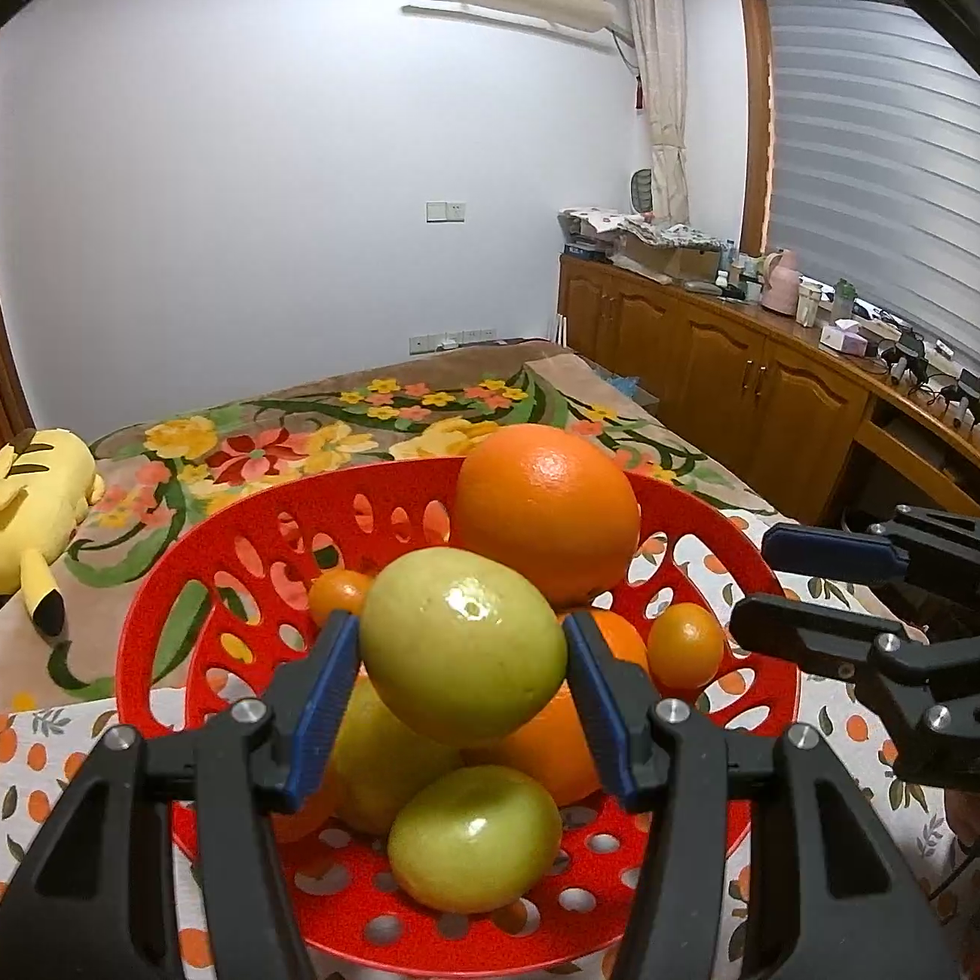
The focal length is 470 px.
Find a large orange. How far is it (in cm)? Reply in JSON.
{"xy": [545, 505], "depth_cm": 17.2}
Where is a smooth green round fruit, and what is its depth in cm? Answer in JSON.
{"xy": [461, 644], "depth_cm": 9.6}
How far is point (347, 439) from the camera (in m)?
0.999
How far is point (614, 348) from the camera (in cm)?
185.1
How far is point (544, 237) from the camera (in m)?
1.918
